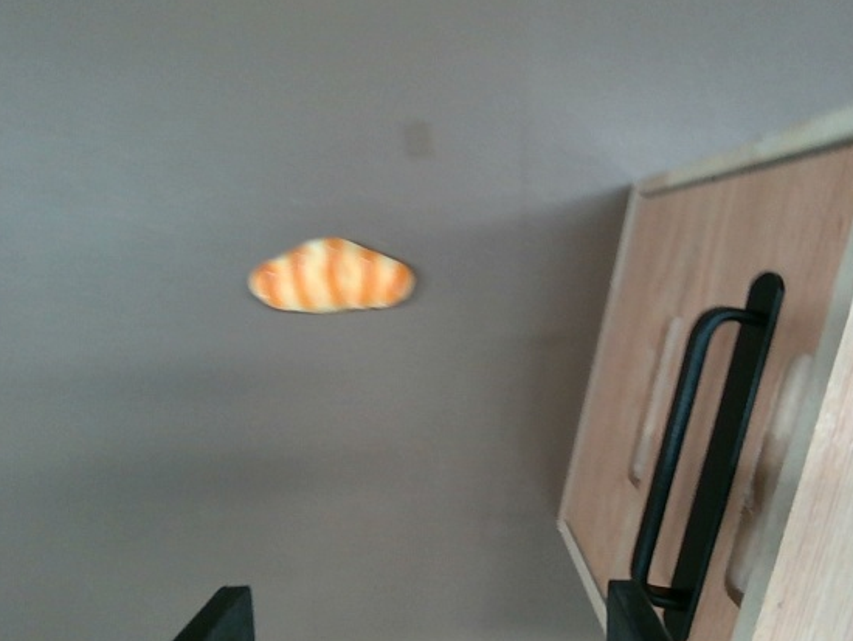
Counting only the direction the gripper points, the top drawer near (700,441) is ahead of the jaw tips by 185 millimeters.
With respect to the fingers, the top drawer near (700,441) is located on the right.
